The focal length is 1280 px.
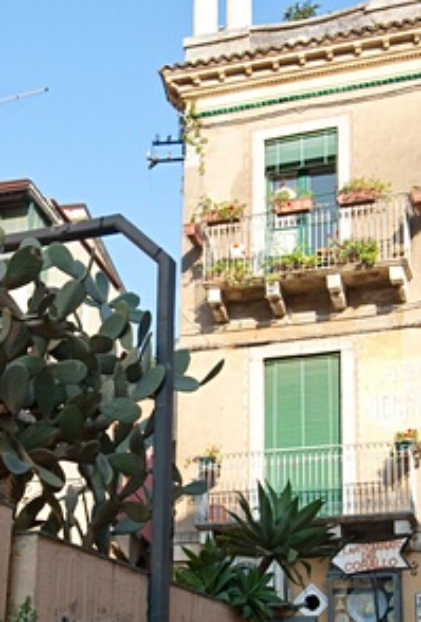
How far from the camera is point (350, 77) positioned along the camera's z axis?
22.7m

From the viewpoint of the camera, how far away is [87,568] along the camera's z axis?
900 centimetres

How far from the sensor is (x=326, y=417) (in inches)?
826

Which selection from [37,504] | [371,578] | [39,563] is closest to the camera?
[39,563]

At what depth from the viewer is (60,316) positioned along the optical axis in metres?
9.72

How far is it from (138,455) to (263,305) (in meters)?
11.8

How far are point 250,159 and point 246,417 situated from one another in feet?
15.3

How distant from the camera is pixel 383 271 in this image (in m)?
20.8

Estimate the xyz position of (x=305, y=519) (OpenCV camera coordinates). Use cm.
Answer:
(100, 217, 1329)

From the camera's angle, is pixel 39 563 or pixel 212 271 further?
pixel 212 271

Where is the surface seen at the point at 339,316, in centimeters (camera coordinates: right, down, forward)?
(212, 10, 2143)

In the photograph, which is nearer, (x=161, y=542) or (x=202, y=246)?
(x=161, y=542)

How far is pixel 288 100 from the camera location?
23018 millimetres

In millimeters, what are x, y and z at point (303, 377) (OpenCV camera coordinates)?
(1543, 1110, 21393)

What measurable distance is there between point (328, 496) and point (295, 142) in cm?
637

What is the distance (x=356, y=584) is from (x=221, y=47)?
10.1 m

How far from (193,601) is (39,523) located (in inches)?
58.1

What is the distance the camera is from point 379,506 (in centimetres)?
1973

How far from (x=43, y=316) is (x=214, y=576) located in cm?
346

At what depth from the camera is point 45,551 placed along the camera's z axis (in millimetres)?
8464

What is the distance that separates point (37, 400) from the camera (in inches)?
380

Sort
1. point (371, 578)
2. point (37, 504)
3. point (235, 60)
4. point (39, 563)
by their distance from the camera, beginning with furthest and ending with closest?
1. point (235, 60)
2. point (371, 578)
3. point (37, 504)
4. point (39, 563)

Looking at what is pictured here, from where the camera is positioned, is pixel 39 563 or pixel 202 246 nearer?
pixel 39 563
